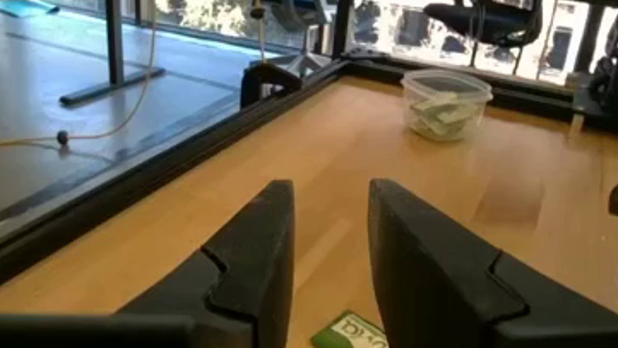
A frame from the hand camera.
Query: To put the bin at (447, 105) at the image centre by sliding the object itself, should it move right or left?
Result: Left
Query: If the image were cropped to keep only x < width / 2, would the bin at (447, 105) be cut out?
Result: Yes
